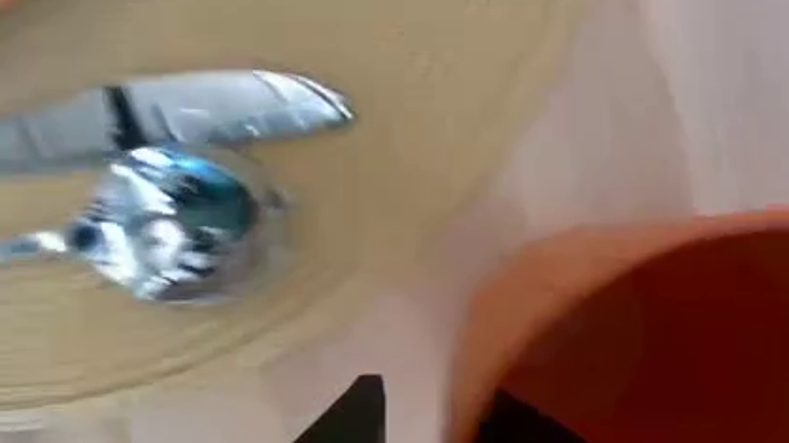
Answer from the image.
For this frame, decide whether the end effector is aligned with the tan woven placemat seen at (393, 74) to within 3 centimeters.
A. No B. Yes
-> A
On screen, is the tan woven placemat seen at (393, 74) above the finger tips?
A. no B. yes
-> B
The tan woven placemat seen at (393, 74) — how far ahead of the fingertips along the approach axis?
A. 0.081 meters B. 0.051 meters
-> A
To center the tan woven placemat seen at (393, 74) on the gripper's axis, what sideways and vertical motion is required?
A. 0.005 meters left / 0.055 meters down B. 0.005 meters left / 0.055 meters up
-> B
